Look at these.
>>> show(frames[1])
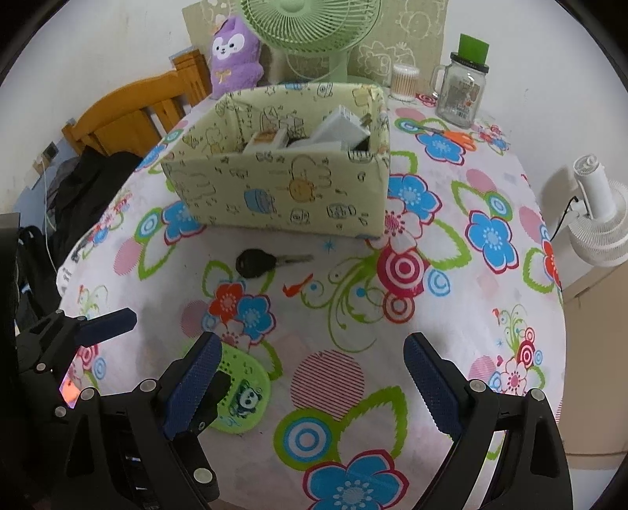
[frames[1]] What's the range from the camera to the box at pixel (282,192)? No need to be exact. about 19 cm
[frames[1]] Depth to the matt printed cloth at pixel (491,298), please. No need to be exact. about 20 cm
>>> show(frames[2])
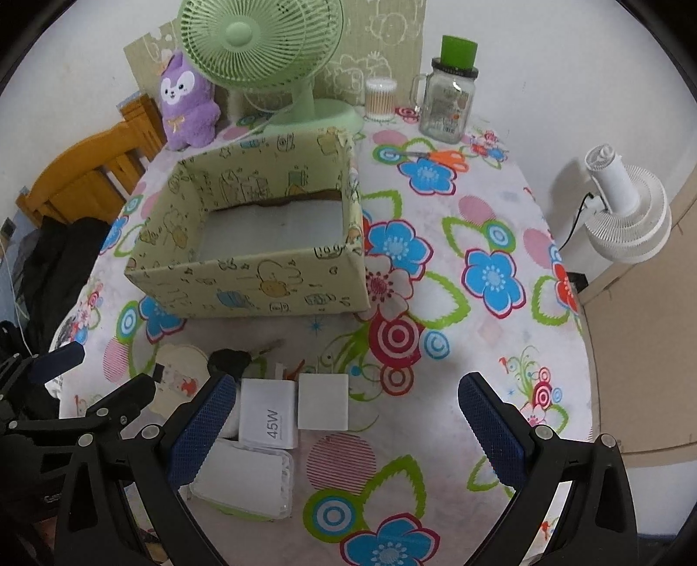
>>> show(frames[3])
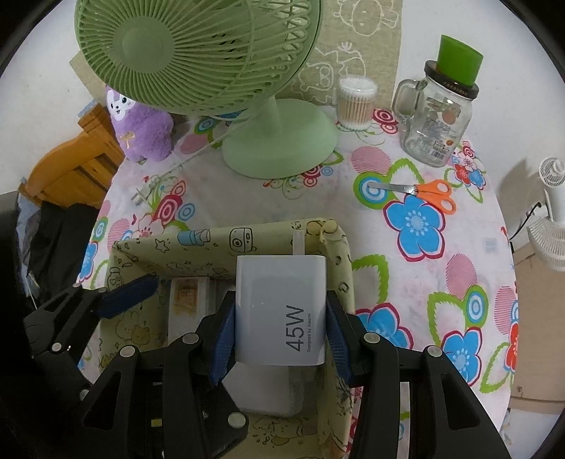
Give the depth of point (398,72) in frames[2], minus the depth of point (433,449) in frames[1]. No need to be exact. 23 cm
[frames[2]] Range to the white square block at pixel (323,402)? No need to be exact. about 20 cm
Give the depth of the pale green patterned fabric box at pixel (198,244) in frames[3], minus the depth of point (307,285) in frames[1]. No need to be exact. -7 cm
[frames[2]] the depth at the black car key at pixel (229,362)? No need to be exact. about 21 cm
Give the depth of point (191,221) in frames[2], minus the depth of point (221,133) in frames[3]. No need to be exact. -7 cm
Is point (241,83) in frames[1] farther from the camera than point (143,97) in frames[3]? yes
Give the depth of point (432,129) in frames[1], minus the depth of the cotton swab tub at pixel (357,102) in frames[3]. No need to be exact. 8 cm
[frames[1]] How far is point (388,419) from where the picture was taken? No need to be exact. about 16 cm
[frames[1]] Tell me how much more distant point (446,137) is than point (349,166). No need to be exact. about 16 cm
